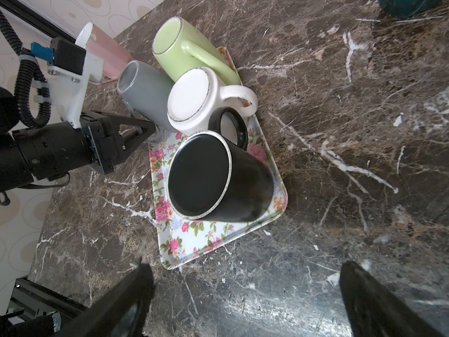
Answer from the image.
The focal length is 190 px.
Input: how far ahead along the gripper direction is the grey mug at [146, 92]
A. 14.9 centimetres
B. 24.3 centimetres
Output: B
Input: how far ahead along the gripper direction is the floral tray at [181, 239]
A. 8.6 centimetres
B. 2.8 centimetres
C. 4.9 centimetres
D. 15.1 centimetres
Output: D
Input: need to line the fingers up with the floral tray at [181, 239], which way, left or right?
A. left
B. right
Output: A
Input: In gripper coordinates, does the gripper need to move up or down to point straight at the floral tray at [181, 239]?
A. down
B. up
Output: A
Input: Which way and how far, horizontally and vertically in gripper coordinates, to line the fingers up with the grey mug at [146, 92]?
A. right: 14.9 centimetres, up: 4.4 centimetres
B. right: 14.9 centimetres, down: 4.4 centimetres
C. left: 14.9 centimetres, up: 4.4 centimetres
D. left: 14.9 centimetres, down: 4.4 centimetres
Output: C
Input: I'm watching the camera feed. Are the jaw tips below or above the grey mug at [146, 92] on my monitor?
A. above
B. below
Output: B
